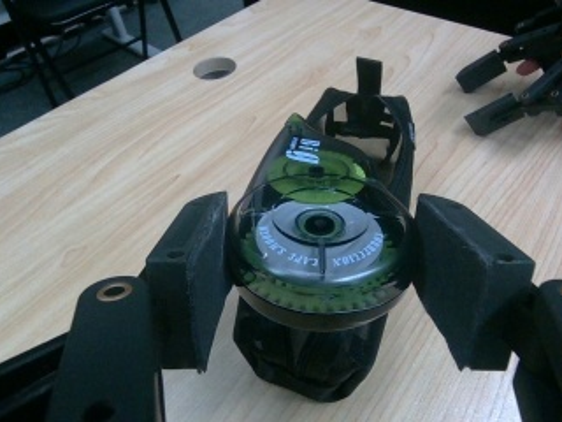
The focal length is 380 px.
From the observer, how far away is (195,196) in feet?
1.018

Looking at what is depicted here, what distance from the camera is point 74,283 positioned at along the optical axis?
0.870 ft

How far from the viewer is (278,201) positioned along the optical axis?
104mm

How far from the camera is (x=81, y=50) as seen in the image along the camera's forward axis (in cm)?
180.4

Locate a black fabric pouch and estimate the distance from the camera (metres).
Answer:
(357, 123), 0.304 metres

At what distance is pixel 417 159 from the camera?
32.0cm

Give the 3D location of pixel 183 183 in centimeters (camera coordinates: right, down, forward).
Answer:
(-8.1, -2.3, 32.1)

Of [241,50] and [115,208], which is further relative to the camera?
[241,50]

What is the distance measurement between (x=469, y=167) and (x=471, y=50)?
0.646ft

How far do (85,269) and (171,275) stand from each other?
234mm

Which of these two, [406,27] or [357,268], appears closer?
[357,268]

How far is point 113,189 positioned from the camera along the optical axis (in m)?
0.323

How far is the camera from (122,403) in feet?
0.157

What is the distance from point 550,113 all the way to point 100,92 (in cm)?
45.7

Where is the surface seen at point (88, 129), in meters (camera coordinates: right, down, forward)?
(-0.191, -0.081, 0.381)

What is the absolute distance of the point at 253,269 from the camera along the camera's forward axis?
0.301 ft

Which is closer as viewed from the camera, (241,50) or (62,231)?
(62,231)

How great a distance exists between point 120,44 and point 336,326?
2040 mm
